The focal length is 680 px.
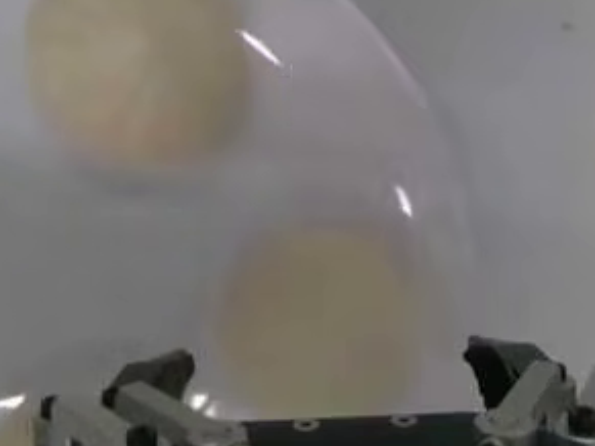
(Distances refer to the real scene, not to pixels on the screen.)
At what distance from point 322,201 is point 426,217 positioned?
48 mm

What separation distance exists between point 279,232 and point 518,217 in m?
0.121

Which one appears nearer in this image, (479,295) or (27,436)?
(27,436)

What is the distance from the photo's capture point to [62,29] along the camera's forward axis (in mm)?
258

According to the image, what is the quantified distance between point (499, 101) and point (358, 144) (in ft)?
0.271

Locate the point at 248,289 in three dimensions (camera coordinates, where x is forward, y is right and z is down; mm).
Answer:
(277, -20, 27)

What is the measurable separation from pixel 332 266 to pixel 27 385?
12.8cm

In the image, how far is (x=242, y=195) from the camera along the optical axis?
0.914 feet

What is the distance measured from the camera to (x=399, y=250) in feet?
0.972

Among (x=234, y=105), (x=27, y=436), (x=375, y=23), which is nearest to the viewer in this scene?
(x=27, y=436)

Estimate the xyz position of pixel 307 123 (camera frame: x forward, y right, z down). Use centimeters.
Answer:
(28.7, 0.4, -4.2)

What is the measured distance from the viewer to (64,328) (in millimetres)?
255

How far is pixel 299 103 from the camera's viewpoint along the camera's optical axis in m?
0.286

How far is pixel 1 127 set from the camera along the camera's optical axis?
251 mm

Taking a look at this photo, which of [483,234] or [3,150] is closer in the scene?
[3,150]

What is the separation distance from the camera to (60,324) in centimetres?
25.5

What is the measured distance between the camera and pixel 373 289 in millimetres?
293

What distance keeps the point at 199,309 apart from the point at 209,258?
0.021 m

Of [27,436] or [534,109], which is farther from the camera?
[534,109]

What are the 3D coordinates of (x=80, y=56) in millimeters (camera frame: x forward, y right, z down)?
(260, -85, -65)

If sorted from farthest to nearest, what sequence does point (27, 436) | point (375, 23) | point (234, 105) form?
point (375, 23), point (234, 105), point (27, 436)

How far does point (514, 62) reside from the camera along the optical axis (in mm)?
330

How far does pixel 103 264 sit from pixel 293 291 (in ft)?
0.254
